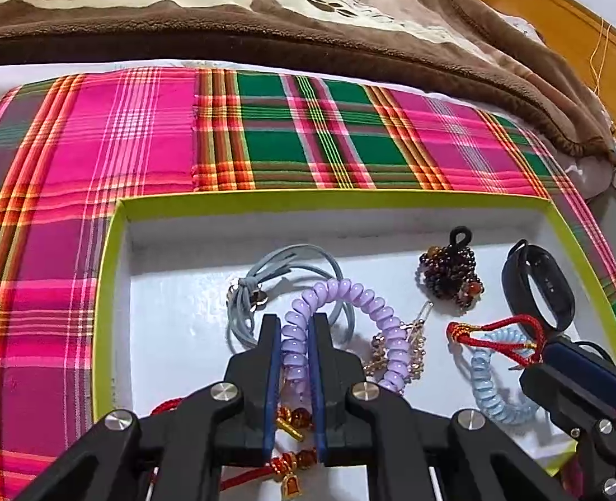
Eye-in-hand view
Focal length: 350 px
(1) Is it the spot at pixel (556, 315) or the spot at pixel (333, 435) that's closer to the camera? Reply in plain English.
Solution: Closer: the spot at pixel (333, 435)
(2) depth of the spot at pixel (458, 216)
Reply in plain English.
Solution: Approximately 19 cm.
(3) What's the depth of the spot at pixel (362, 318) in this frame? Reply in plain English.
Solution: Roughly 15 cm.
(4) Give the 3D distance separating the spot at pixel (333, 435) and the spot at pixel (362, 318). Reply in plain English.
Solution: It comes to 9 cm.
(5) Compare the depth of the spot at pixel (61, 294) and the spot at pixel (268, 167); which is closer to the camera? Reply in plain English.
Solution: the spot at pixel (61, 294)
